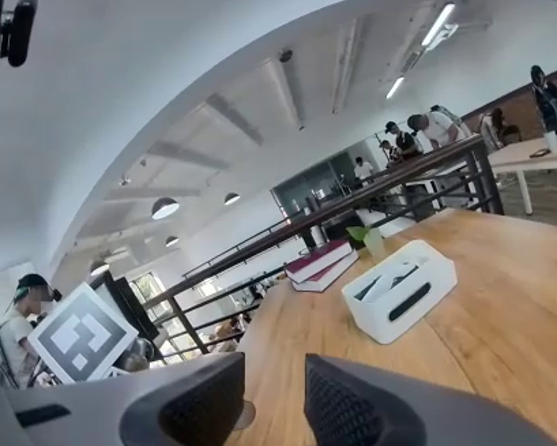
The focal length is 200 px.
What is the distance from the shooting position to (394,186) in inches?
45.43

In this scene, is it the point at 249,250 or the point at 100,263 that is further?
the point at 100,263

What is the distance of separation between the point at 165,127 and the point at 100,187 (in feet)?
2.862

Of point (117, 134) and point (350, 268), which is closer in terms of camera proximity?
point (350, 268)

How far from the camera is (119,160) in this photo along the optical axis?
146.8 cm

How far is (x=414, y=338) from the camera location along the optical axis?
305 millimetres

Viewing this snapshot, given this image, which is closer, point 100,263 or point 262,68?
point 262,68

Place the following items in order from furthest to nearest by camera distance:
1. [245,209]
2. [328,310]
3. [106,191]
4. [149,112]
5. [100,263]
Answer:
[245,209] → [100,263] → [106,191] → [149,112] → [328,310]

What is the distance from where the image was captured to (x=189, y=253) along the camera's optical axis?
5718mm

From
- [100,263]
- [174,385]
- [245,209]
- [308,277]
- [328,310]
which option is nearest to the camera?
[174,385]

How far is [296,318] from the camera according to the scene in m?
0.605

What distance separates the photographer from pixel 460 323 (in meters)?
0.271

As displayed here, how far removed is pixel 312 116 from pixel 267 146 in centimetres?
158.3

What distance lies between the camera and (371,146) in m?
5.642

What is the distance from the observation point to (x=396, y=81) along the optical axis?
4923 mm

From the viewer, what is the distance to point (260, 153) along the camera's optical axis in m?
6.109

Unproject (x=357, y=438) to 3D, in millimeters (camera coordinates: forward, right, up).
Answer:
(51, 32, -81)

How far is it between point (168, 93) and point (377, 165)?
5.727 m

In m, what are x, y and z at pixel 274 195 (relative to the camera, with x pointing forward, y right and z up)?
(6.117, -0.121, 0.813)

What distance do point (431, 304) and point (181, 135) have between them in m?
4.795

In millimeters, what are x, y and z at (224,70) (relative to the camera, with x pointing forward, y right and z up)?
(1255, -363, 1060)

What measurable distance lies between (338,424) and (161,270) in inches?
252.11

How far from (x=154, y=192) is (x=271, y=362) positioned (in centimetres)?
535.2
